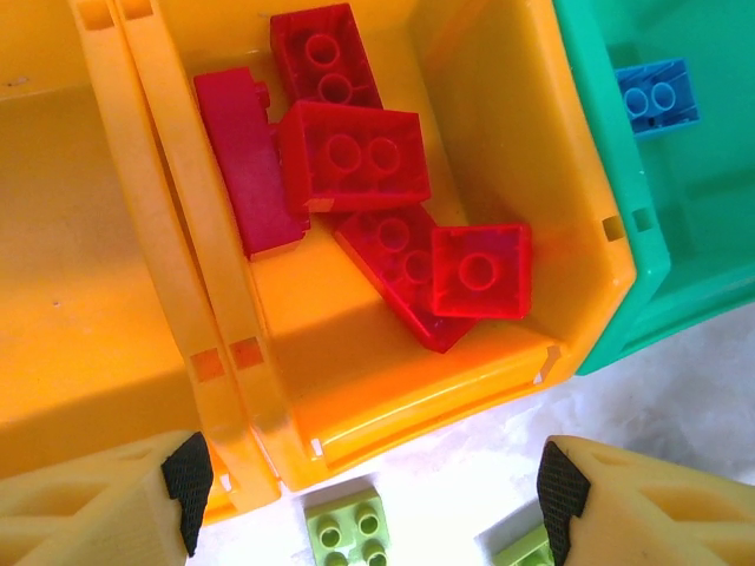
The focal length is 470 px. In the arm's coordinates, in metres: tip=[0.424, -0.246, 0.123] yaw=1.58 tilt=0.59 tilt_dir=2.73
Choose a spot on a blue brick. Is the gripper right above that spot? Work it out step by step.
Blue brick: pixel (656, 97)
Spot straight below the gripper: (310, 390)
Gap right in the picture ≈ 0.159 m
Gap up in the picture ≈ 0.136 m
Picture right, in the arm's axes = (cos(yaw), sin(yaw)) = (cos(1.58), sin(1.58)) = (-0.009, 1.000)
Picture up, in the arm's axes = (-sin(yaw), cos(yaw)) = (-1.000, -0.009)
Move = gap right × picture right + gap up × picture up = 0.159 × (-0.009, 1.000) + 0.136 × (-1.000, -0.009) = (-0.137, 0.158) m
Target = tip + move = (0.424, -0.246) + (-0.137, 0.158) = (0.287, -0.088) m
Distance to move = √((-0.137)² + 0.158²) = 0.209 m
Lined up (within 0.02 m)? 0.209 ≥ 0.02, so no
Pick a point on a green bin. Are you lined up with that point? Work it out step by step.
Green bin: pixel (661, 236)
Spot straight below the gripper: (310, 390)
Gap right in the picture ≈ 0.098 m
Gap up in the picture ≈ 0.054 m
Picture right, in the arm's axes = (cos(yaw), sin(yaw)) = (cos(1.58), sin(1.58)) = (-0.009, 1.000)
Picture up, in the arm's axes = (-sin(yaw), cos(yaw)) = (-1.000, -0.009)
Move = gap right × picture right + gap up × picture up = 0.098 × (-0.009, 1.000) + 0.054 × (-1.000, -0.009) = (-0.055, 0.098) m
Target = tip + move = (0.424, -0.246) + (-0.055, 0.098) = (0.369, -0.148) m
Distance to move = √((-0.055)² + 0.098²) = 0.112 m
Lined up (within 0.02 m)? 0.112 ≥ 0.02, so no
